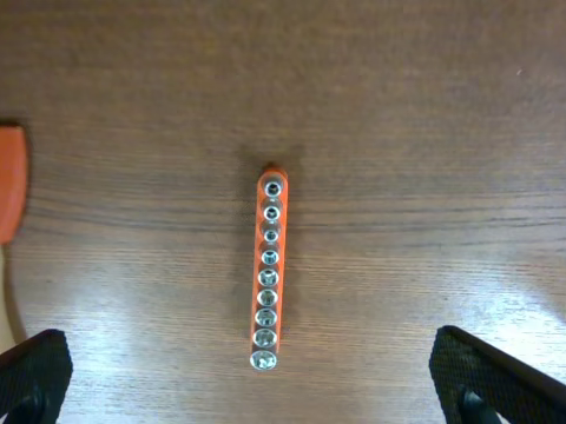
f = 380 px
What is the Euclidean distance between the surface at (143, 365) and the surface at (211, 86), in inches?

8 inches

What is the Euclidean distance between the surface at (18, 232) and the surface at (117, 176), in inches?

3 inches

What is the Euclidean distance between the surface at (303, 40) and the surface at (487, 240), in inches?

6 inches

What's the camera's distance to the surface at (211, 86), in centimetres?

20 centimetres

